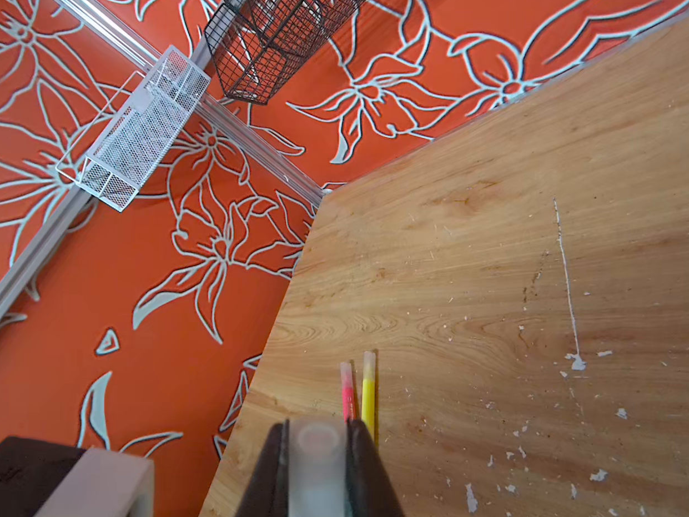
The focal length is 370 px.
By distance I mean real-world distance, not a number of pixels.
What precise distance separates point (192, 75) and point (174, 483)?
677 millimetres

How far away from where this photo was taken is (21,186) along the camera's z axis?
22.61 inches

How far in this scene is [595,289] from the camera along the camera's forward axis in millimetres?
350

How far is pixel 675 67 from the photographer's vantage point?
39.2 centimetres

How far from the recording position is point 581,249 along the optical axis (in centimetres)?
37.6

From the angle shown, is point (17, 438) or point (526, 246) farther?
point (526, 246)

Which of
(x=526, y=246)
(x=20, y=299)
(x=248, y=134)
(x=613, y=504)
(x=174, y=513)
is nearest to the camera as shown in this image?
(x=613, y=504)

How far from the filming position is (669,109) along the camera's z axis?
0.376m

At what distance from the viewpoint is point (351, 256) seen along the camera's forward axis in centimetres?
68.4

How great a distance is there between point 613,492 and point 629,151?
28.9 centimetres

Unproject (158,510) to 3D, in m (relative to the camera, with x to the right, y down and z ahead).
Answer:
(-0.318, 0.397, 0.648)

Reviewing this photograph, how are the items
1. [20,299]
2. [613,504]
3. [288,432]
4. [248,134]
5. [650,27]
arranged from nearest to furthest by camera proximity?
[288,432]
[613,504]
[650,27]
[20,299]
[248,134]

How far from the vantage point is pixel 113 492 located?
0.103 metres

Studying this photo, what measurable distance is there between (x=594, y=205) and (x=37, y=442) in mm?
450

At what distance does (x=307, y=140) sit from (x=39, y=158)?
0.498 metres

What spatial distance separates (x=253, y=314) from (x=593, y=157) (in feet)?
2.125

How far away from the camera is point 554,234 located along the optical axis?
40.5 centimetres

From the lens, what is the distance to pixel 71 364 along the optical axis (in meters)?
0.592

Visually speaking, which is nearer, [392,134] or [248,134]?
[392,134]

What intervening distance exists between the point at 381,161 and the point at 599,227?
484 millimetres

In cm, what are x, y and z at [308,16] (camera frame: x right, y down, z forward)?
(-5.7, -35.2, 54.8)

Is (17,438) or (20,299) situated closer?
(17,438)

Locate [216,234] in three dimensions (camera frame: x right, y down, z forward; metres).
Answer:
(-0.276, -0.050, 0.781)
